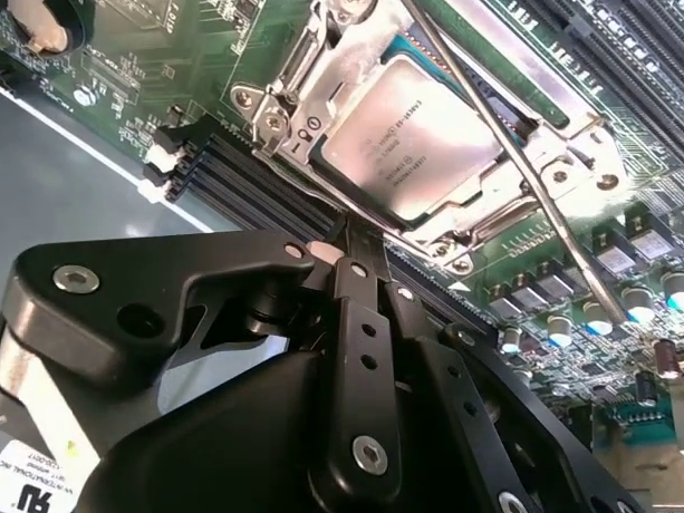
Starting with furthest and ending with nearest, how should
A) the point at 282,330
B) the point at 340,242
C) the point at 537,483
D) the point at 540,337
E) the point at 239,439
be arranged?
the point at 540,337, the point at 340,242, the point at 282,330, the point at 537,483, the point at 239,439

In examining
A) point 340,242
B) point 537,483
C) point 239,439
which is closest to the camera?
point 239,439

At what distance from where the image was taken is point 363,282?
0.372 ft

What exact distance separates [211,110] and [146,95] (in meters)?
0.026

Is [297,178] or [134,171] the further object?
[134,171]

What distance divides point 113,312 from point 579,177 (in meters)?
0.114

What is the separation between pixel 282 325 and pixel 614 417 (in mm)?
168

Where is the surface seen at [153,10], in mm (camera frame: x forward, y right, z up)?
(128, -56, 73)

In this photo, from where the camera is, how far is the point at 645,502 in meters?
0.173

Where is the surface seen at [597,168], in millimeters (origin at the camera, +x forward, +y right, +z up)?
(115, 67, 23)

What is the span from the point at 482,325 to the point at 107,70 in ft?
0.552

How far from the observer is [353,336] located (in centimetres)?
8.6

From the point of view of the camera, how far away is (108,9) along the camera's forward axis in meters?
0.133

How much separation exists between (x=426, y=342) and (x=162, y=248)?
0.059 m

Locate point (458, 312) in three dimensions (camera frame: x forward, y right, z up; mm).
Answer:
(177, 47, -23)

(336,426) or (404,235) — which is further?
(404,235)

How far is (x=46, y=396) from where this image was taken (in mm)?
64

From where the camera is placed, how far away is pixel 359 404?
7.1cm

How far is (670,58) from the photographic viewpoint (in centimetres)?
9.4

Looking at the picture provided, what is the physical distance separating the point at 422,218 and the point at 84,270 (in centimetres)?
10.1

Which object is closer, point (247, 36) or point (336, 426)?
point (336, 426)

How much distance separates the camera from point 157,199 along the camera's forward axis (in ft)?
0.542

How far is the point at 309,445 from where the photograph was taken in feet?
0.220
